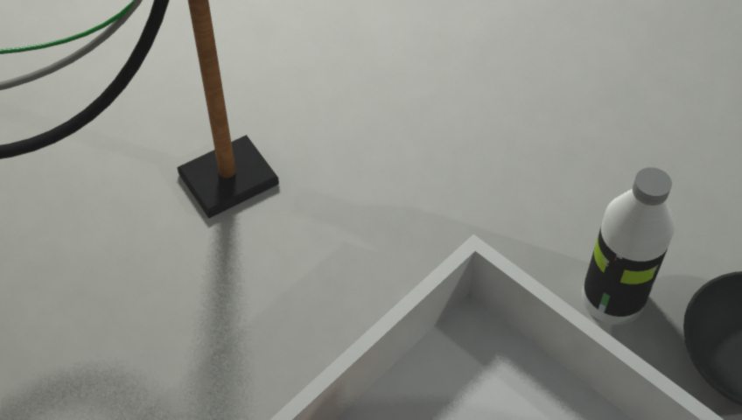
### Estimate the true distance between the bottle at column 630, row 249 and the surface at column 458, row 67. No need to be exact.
Taking depth into account, the bottle at column 630, row 249 and the surface at column 458, row 67 are 374 mm apart.

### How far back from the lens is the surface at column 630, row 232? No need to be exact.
The depth at the surface at column 630, row 232 is 908 mm.

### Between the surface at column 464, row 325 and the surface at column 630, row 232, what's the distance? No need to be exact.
distance from the surface at column 464, row 325 to the surface at column 630, row 232 is roughly 189 mm

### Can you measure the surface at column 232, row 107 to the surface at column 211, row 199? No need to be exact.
The estimated distance from the surface at column 211, row 199 to the surface at column 232, row 107 is 139 mm.

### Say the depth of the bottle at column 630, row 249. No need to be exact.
In this image, the depth of the bottle at column 630, row 249 is roughly 916 mm.

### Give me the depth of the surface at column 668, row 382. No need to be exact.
The surface at column 668, row 382 is at a depth of 894 mm.

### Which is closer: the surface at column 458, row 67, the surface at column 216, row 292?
Comparing how far the surface at column 458, row 67 and the surface at column 216, row 292 are from the camera, the nearer is the surface at column 216, row 292.

